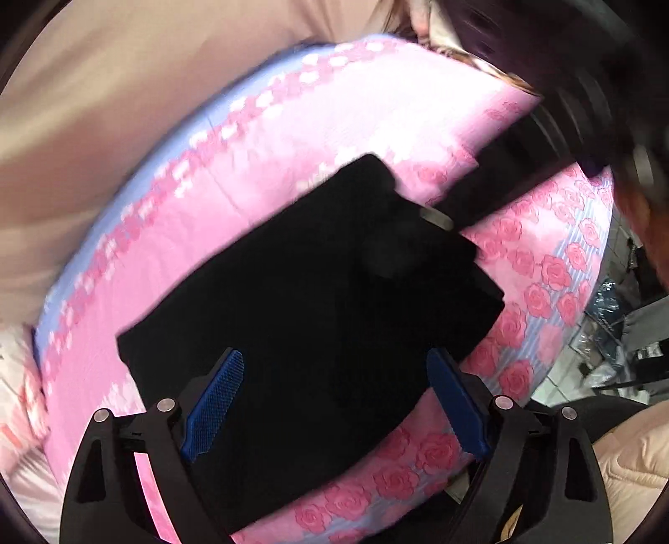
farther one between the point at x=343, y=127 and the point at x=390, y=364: The point at x=343, y=127
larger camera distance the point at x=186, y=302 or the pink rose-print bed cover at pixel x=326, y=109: The pink rose-print bed cover at pixel x=326, y=109
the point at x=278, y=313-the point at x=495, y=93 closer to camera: The point at x=278, y=313
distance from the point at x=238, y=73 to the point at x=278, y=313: 49.5 cm
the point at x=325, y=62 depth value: 39.3 cm
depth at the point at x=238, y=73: 37.0 cm
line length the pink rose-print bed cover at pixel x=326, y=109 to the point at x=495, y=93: 29.9 cm
